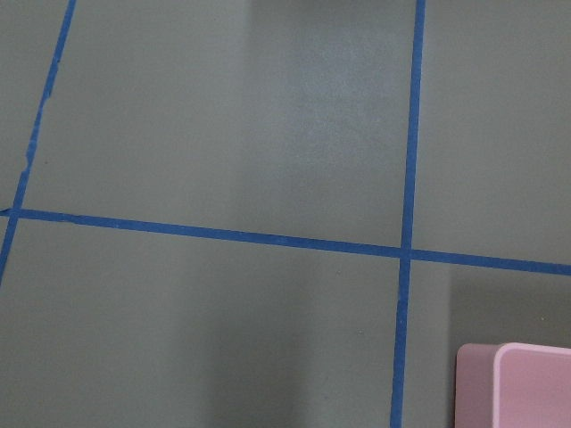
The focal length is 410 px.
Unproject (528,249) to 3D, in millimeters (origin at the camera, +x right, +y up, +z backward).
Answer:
(231, -35, -393)

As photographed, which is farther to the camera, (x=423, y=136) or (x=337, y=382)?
(x=423, y=136)

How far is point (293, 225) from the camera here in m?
0.411

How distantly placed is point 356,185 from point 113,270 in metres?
0.258

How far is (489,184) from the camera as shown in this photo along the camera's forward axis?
408mm

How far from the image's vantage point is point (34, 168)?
17.37 inches

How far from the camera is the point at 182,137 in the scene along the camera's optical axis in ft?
1.440

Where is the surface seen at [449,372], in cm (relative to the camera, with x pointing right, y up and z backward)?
(14.7, -14.5, -37.4)

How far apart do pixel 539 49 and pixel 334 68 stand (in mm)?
218

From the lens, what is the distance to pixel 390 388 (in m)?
0.374

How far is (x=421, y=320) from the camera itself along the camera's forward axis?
0.385 m

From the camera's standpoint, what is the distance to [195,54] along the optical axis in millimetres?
460

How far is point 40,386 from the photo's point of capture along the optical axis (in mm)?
393

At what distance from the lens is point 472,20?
1.470 ft

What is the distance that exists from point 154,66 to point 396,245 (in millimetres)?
325

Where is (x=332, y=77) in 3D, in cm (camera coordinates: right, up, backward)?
(4.9, 14.6, -44.4)

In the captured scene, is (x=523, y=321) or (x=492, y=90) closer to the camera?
(x=523, y=321)

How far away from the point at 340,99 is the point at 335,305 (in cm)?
21.3

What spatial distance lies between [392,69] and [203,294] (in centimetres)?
30.6

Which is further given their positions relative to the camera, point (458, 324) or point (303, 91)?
point (303, 91)

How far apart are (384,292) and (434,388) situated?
9.4 cm
